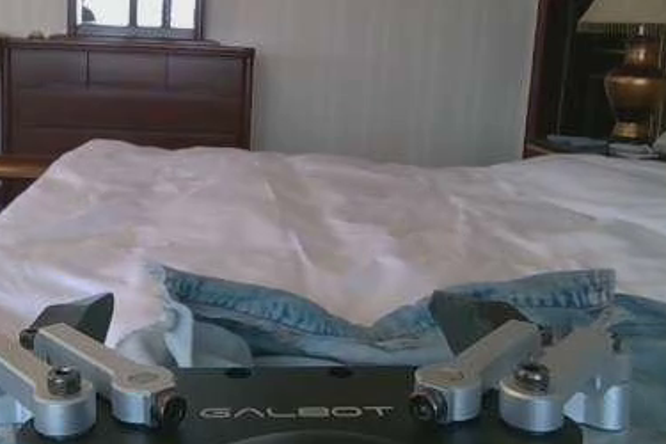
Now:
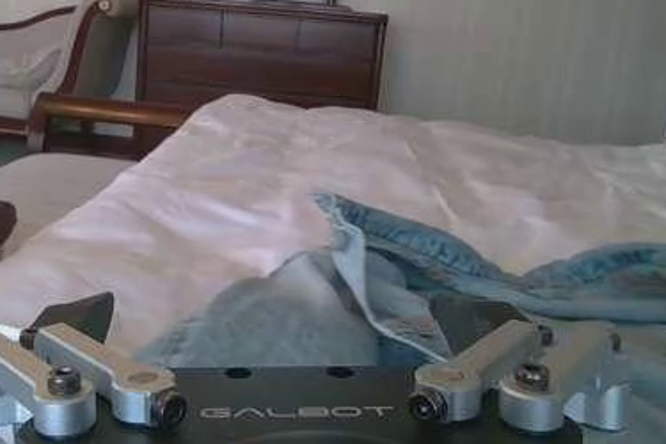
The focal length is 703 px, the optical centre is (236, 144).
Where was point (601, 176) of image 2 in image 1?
[454, 202]
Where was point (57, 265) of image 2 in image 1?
out of view
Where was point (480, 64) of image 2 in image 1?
[346, 91]
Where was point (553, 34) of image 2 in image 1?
[411, 59]
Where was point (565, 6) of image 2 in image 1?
[420, 32]
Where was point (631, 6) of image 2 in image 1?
[478, 30]
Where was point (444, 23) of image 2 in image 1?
[310, 54]
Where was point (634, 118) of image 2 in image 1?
[490, 134]
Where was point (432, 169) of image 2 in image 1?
[292, 210]
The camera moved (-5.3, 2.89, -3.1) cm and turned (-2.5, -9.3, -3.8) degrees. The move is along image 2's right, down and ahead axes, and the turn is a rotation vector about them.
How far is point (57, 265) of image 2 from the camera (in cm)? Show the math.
Same point in image 1: out of view, so can't triangulate
Estimated depth ≈ 58.7 cm
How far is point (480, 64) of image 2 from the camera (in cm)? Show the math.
Same point in image 1: (346, 91)
Lens distortion: small
Corrected for the turn = (346, 91) rotated by (2.5, 9.3, 3.8) degrees = (472, 69)
Disparity in x = 472 - 480 = -8 px, too small to triangulate
Estimated depth ≈ 370.8 cm
